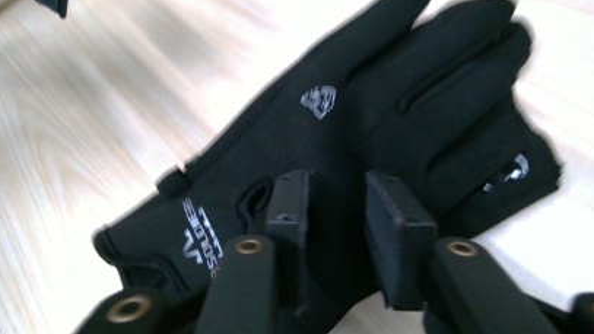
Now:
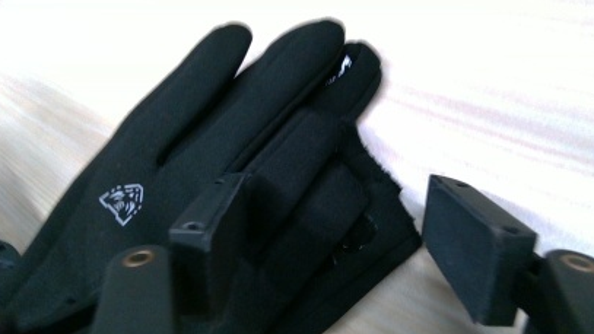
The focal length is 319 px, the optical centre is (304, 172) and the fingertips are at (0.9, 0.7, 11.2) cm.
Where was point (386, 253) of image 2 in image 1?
[537, 186]
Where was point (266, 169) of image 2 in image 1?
[439, 102]
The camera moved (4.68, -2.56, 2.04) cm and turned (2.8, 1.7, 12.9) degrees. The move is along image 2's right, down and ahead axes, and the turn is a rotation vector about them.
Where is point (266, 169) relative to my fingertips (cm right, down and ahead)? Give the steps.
Match in image 1: (439, 102)
Lens distortion: small
With the camera's turn undone = (439, 102) rotated by (-2.8, -1.7, -12.9) degrees = (410, 92)
Disparity in x = 410 − 266 = 144 px
Pixels from centre = 410 − 304 = 106 px
Depth = (focal length × move right − pixels from centre × move ahead) ÷ disparity = (319 × 4.68 − 106 × 2.04) ÷ 144 = (1492.92 − 216.24) ÷ 144 = 1276.68 ÷ 144 = 8.9 cm
Right of the camera = (x − centre x) × depth ÷ focal length = (266 − 304) × 8.9 ÷ 319 = -1.1 cm
Down from the camera = (y − centre y) × depth ÷ focal length = (169 − 172) × 8.9 ÷ 319 = -0.1 cm
Offset = (right, down, depth) − fingertips = (-1.1, -0.1, 8.9) − (0.9, 0.7, 11.2) = (-2.0, -0.8, -2.3) cm
Would the fingertips close on that exact spot? maybe
